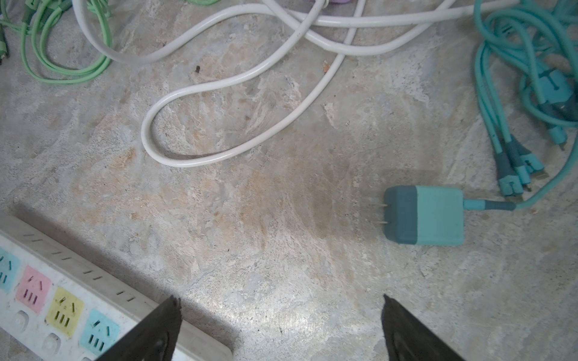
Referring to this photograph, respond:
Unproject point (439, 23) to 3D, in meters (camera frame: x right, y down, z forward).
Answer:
(0.140, -0.141, 0.178)

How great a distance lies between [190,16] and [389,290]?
0.32m

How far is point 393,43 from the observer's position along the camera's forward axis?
175 millimetres

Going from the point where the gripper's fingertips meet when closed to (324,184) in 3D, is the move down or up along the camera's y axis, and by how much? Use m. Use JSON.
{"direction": "up", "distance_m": 0.059}

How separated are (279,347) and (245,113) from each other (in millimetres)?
209

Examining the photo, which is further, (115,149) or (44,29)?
(44,29)

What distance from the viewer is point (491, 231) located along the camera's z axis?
0.535 ft

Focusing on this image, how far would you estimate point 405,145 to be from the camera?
17.7 centimetres

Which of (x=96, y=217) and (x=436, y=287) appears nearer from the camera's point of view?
(x=436, y=287)

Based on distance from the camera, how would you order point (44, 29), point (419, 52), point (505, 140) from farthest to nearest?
1. point (44, 29)
2. point (419, 52)
3. point (505, 140)

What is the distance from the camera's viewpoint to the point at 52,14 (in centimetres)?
24.2

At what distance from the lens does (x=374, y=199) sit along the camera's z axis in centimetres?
17.9

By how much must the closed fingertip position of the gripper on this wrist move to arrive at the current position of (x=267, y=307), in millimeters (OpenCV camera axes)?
(-9, 47, 94)

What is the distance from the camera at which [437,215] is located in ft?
0.48

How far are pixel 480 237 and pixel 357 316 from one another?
117 mm

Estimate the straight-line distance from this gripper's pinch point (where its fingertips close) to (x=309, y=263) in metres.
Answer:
0.10

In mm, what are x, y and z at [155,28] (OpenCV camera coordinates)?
(-135, -173, 225)

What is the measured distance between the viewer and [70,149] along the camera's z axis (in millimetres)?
234

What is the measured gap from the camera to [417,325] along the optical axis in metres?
0.07

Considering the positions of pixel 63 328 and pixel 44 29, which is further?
pixel 44 29

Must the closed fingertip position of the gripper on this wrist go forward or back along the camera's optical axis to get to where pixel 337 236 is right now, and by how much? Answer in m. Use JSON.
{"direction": "forward", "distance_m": 0.088}

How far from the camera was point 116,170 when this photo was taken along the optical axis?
223mm

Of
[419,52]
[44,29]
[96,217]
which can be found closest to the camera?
[419,52]

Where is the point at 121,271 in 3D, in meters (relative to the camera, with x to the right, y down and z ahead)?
(-0.166, 0.075, 0.215)

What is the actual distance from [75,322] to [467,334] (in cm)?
33.8

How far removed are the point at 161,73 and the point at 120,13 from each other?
0.09 m

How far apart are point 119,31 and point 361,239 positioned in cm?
33.5
